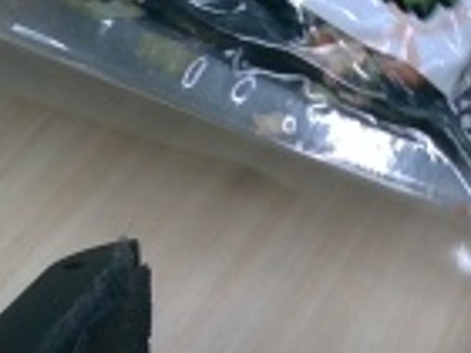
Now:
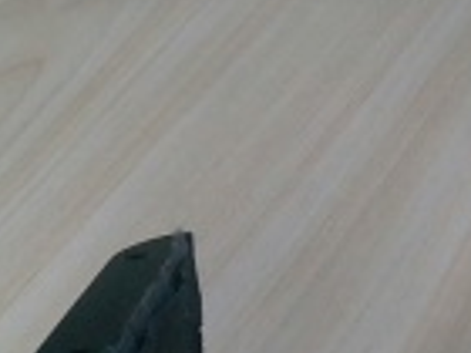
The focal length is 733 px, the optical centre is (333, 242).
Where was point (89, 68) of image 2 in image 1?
out of view
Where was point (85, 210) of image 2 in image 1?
out of view
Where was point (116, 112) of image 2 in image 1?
out of view
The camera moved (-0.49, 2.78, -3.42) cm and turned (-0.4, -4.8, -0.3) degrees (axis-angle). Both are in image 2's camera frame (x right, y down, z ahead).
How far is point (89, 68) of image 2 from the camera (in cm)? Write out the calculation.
Same point in image 1: out of view, so can't triangulate
Estimated depth ≈ 20.7 cm
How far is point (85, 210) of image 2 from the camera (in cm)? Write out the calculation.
Same point in image 1: out of view, so can't triangulate
Estimated depth ≈ 18.1 cm
